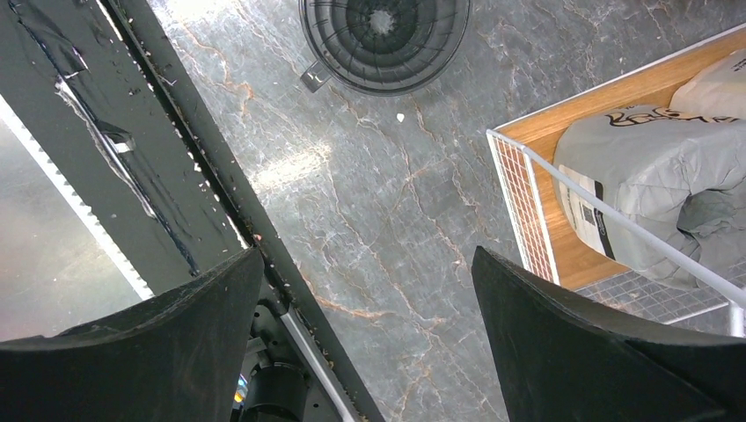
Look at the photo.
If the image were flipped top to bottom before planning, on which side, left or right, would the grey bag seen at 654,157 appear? Right
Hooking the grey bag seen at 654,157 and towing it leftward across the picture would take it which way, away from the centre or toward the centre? Toward the centre
